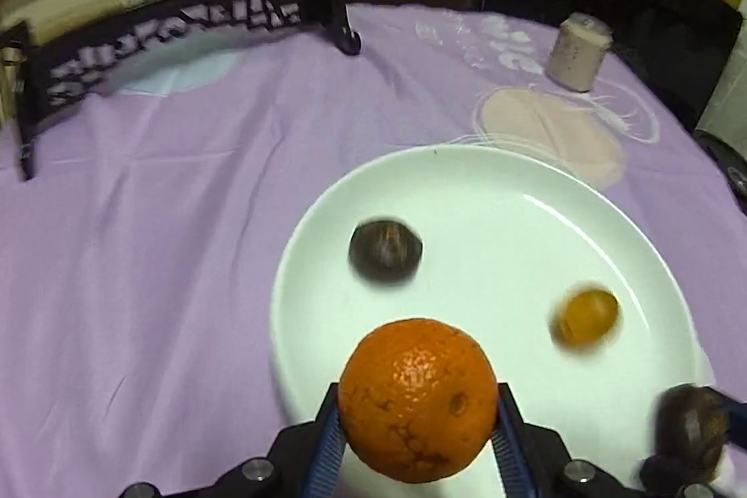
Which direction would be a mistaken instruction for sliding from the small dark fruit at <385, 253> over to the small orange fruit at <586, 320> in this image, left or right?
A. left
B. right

A.

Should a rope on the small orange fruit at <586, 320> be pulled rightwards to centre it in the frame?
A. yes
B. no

B.

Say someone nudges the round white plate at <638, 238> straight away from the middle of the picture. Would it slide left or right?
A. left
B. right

B.

